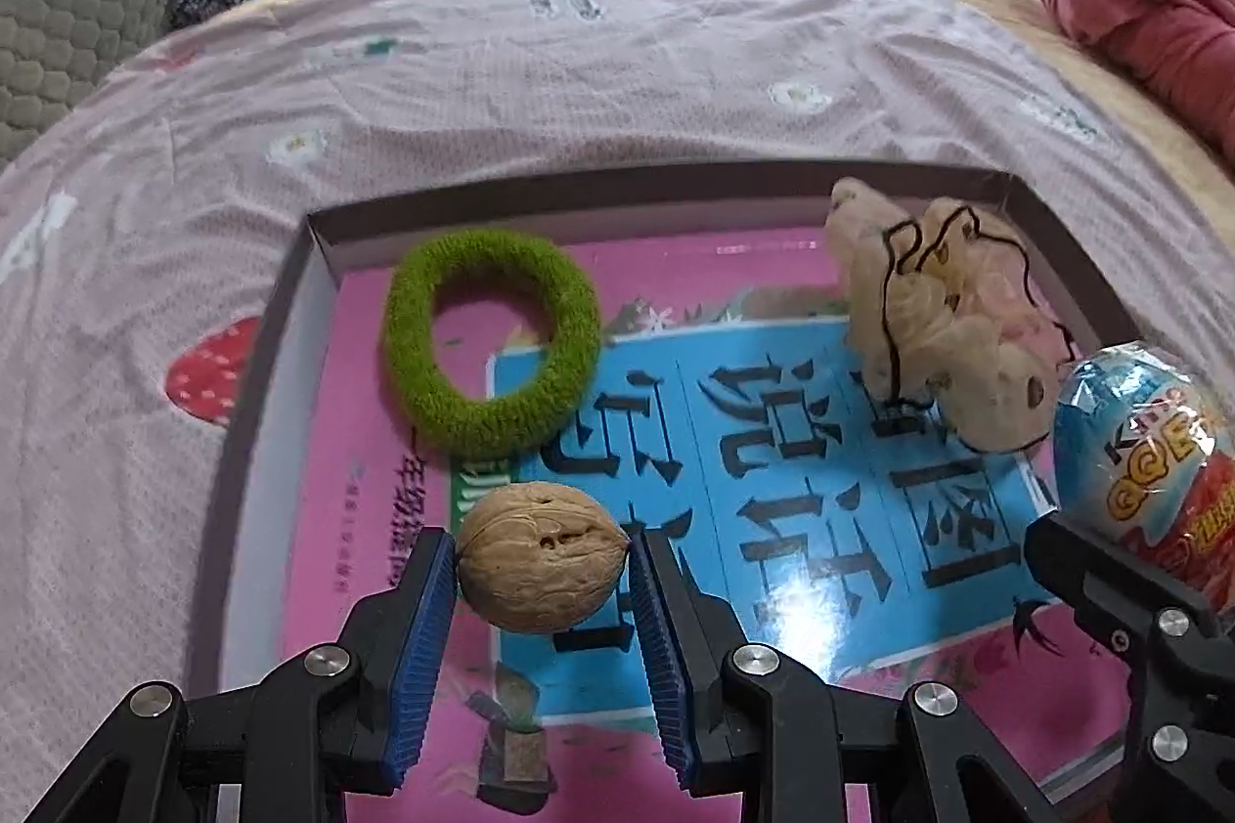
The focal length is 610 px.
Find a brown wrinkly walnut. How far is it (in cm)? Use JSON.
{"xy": [541, 556], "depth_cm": 11.0}
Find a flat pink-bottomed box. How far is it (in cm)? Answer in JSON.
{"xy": [285, 403], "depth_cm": 17.7}
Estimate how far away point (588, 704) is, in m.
0.130
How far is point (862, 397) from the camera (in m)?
0.173
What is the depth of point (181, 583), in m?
0.156
